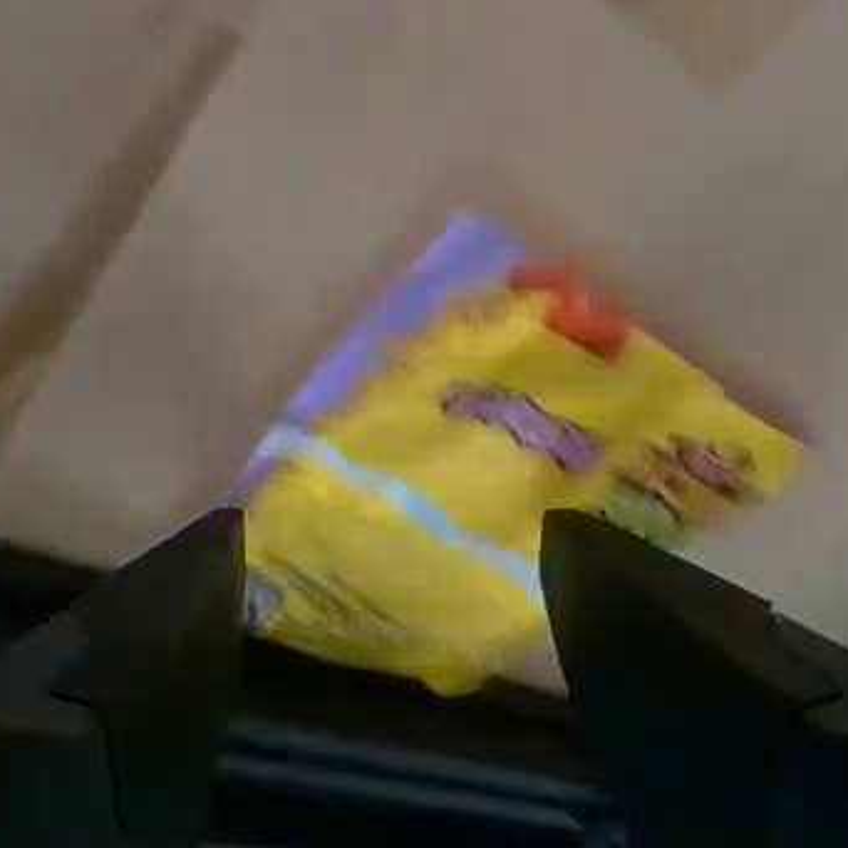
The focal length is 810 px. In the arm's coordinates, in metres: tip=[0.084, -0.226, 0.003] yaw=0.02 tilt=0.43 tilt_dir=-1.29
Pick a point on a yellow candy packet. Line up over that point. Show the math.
Yellow candy packet: pixel (512, 492)
Spot straight below the gripper: (388, 461)
Gap right in the picture ≈ 0.020 m
Gap up in the picture ≈ -0.007 m
Picture right, in the arm's axes = (cos(yaw), sin(yaw)) = (cos(0.02), sin(0.02)) = (1.000, 0.020)
Picture up, in the arm's axes = (-sin(yaw), cos(yaw)) = (-0.020, 1.000)
Move = gap right · picture right + gap up · picture up = 0.020 · (1.000, 0.020) + (-0.007) · (-0.020, 1.000) = (0.020, -0.007) m
Target = tip + move = (0.084, -0.226) + (0.020, -0.007) = (0.104, -0.233) m
Distance to move = √(0.020² + (-0.007)²) = 0.021 m
Already lined up (within 0.02 m)? 0.021 ≥ 0.02, so no
